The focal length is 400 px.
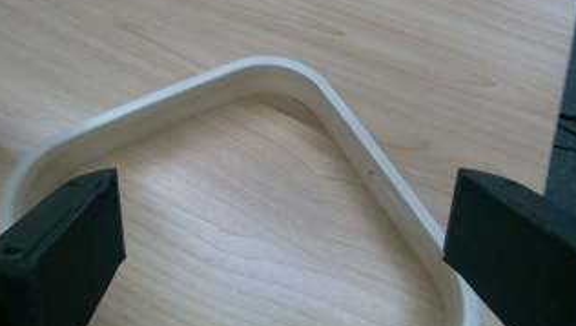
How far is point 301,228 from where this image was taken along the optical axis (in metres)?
0.21

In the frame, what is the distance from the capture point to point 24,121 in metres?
0.22

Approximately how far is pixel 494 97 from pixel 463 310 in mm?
141

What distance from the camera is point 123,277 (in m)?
0.19

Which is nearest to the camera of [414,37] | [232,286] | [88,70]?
[232,286]

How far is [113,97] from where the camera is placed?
236mm

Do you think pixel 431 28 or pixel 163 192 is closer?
pixel 163 192

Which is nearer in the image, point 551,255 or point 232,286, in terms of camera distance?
point 551,255

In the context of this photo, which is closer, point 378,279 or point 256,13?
point 378,279

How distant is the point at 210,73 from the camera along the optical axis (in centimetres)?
20.6

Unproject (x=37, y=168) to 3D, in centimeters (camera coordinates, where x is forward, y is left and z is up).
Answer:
(18.3, 12.4, -0.3)

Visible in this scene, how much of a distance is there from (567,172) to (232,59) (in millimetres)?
969

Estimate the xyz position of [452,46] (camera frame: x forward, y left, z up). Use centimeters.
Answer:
(27.1, -10.7, 7.7)

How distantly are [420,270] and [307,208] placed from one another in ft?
0.20

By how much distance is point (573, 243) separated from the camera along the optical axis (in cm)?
6.9

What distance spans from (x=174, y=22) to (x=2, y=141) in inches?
5.21

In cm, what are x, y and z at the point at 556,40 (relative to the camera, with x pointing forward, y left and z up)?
(27.9, -17.7, 8.1)

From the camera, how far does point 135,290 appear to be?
0.609 ft

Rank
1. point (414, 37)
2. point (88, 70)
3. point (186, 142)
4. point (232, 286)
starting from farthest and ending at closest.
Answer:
point (414, 37), point (88, 70), point (186, 142), point (232, 286)

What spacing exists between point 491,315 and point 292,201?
107 mm

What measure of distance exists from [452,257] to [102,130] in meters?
0.17

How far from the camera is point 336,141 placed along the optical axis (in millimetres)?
231

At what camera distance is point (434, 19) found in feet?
0.92
